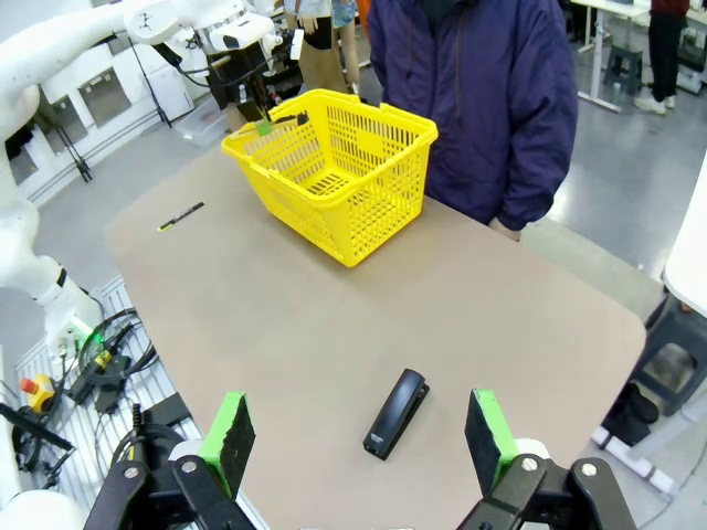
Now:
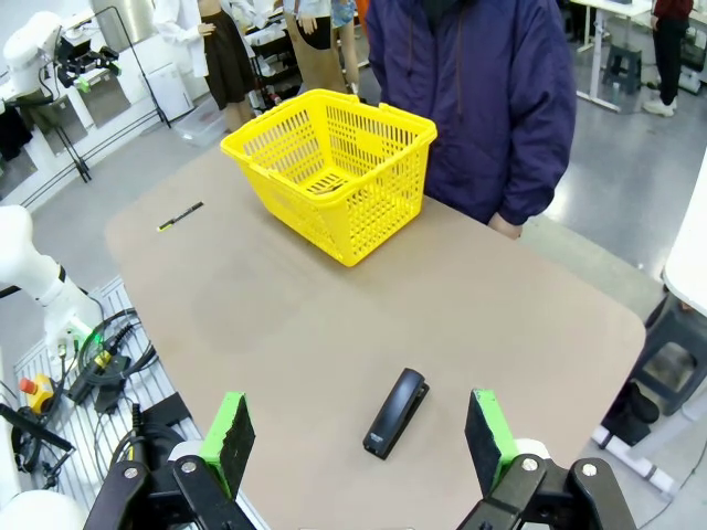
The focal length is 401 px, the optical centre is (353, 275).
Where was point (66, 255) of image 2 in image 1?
[66, 255]
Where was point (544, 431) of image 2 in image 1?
[544, 431]
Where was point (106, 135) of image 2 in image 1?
[107, 134]
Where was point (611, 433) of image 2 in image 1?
[611, 434]
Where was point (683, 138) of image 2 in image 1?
[683, 139]
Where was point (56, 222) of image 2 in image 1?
[57, 222]
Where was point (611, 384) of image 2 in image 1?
[611, 385]
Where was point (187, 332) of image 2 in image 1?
[187, 332]
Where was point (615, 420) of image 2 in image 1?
[615, 420]
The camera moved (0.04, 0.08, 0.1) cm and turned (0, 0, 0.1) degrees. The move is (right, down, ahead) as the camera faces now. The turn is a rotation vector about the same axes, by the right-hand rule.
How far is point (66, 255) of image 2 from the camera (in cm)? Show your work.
Same point in image 1: (66, 255)
Lens distortion: too large to triangulate
Estimated depth ≈ 259.6 cm
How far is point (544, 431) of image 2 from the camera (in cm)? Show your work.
Same point in image 1: (544, 431)
Lens distortion: too large to triangulate
Estimated depth ≈ 45.6 cm
